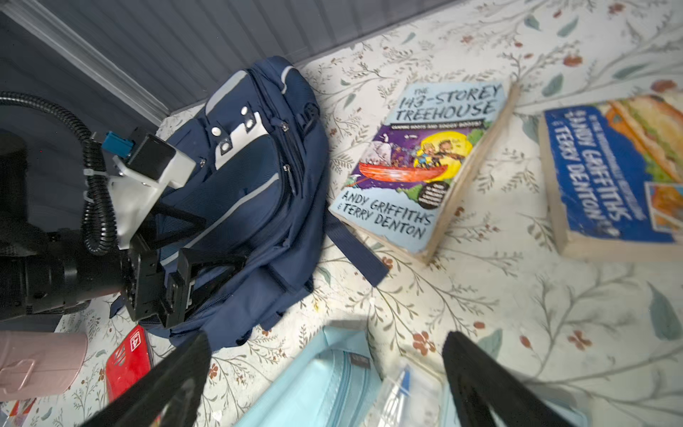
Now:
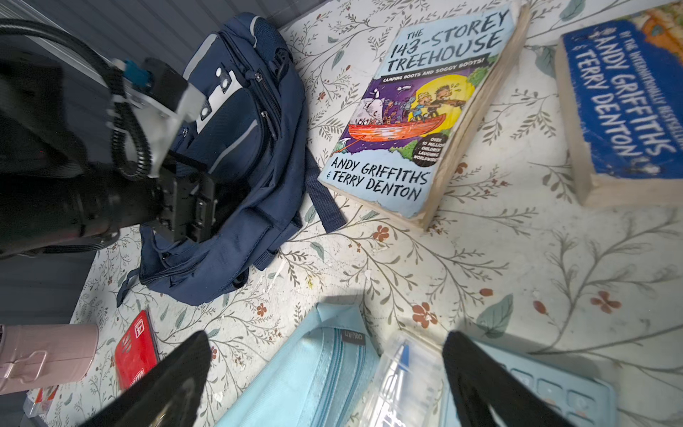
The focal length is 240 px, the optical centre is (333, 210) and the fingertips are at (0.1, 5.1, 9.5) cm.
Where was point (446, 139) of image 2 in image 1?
[447, 187]
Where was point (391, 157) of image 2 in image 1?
[398, 196]
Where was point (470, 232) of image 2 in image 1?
[466, 270]
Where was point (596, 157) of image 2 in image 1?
[570, 216]
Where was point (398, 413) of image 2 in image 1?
out of view
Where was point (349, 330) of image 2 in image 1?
[356, 353]
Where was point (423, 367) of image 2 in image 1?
[422, 392]
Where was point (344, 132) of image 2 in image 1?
[355, 168]
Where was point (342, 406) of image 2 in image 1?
[347, 426]
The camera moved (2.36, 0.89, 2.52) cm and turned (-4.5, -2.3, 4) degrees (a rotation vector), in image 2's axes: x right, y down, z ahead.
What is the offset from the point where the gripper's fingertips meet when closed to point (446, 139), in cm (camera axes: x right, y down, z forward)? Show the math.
Same point in image 1: (447, 187)
Lens distortion: small, but non-square pixels can throw off triangulation
Depth by eye ≈ 20.5 cm
Right of the camera ≈ 9.7 cm
Down from the camera ≈ -5.7 cm
From the fingertips = (right, down, depth) − fingertips = (9.7, -5.7, 20.5) − (0.1, 5.1, 9.5) = (9.6, -10.8, 11.0) cm
Between the fingers? no
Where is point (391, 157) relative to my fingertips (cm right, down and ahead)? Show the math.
Same point in image 1: (398, 196)
Lens distortion: small
Corrected for the turn = (398, 196) rotated by (4.5, 2.3, -4) degrees = (407, 172)
Shift in x = 407 − 391 = 16 px
Pixels from centre = 407 − 333 = 74 px
Depth = (focal length × move right − pixels from centre × move ahead) / shift = (240 × 2.36 − 74 × 2.52) / 16 = (566.4 − 186.48) / 16 = 379.92 / 16 = 23.7 cm
Right of the camera ≈ 5.8 cm
Down from the camera ≈ -4.9 cm
From the fingertips = (right, down, depth) − fingertips = (5.8, -4.9, 23.7) − (0.1, 5.1, 9.5) = (5.7, -10.0, 14.2) cm
Between the fingers? no
